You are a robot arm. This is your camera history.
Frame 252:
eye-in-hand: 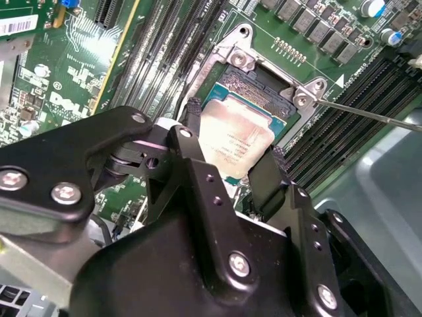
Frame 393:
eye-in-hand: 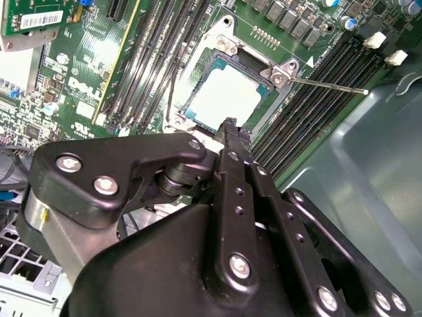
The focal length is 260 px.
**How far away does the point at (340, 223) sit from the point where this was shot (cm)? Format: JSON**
{"result_cm": 17.0}

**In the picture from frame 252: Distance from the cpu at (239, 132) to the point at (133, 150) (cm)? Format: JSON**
{"result_cm": 6.3}

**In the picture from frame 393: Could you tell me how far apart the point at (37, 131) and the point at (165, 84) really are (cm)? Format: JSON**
{"result_cm": 12.7}

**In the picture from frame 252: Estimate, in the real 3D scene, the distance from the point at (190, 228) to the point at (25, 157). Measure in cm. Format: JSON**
{"result_cm": 4.5}

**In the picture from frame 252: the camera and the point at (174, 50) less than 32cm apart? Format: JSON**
{"result": true}

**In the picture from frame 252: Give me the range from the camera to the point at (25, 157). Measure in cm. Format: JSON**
{"result_cm": 6.4}

